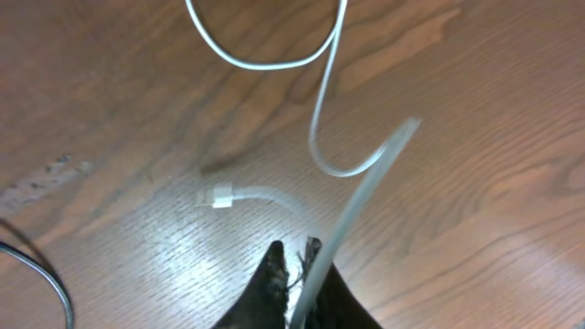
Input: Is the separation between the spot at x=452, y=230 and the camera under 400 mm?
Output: yes
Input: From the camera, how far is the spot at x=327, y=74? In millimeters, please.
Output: It's about 226 mm away.
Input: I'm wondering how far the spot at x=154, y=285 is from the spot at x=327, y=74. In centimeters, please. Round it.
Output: I get 22 cm.
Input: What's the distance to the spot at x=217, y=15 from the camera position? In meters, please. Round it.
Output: 0.20 m from the camera.
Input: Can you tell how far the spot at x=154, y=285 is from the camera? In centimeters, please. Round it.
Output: Close to 24 cm.
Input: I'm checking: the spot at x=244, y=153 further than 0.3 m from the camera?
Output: no
